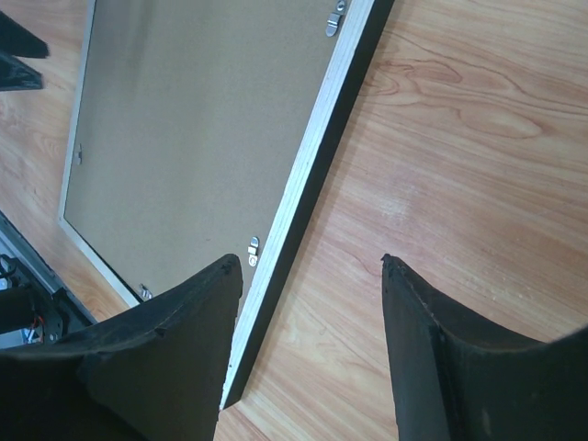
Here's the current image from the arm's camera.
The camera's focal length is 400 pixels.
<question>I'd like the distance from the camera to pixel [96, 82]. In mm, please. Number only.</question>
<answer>433</answer>
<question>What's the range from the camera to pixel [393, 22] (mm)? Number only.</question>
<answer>233</answer>
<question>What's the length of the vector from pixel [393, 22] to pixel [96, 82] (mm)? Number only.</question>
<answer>338</answer>
